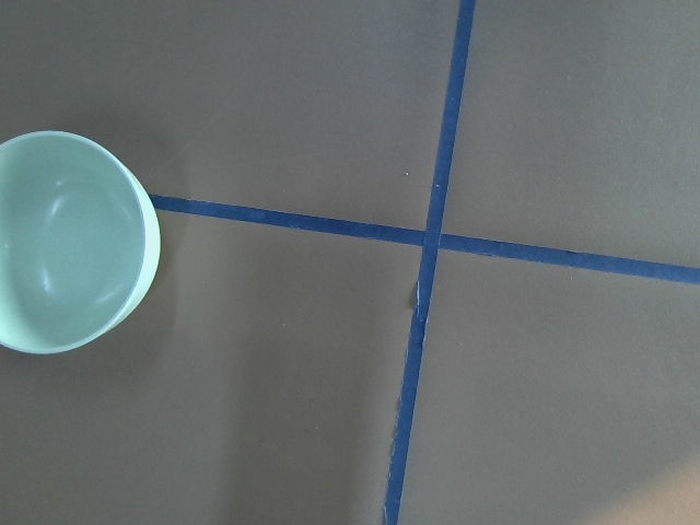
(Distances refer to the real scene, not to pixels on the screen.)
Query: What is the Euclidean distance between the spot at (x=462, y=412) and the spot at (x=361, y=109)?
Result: 212 millimeters
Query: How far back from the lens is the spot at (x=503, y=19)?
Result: It's about 336 millimeters away.
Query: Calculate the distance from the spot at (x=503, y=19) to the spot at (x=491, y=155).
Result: Somewhere around 92 millimeters.
